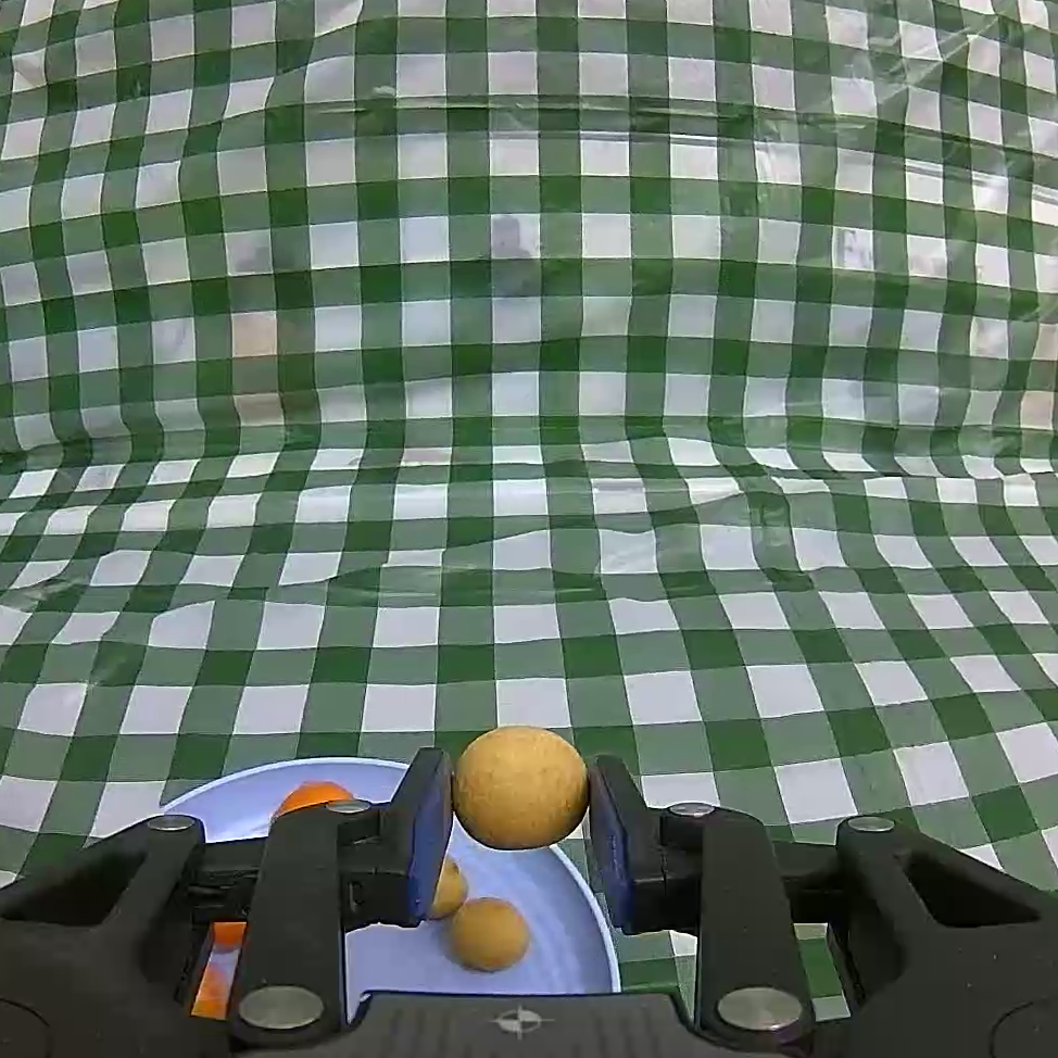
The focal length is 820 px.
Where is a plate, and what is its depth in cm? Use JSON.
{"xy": [568, 958], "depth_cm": 26.7}
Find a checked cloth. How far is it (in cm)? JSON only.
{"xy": [755, 351], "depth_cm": 56.6}
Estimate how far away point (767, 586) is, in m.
0.454
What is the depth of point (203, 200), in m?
0.490
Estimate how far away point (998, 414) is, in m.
0.575
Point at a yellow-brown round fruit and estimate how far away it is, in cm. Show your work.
Location: (519, 792)
Edges: (519, 727), (519, 848)
Span in pixels = 848 - 727 = 121 px
Real span: about 2.2 cm
Distance from the camera = focal length * real span / span in pixels = 820 * 2.2 / 121 = 14.9 cm
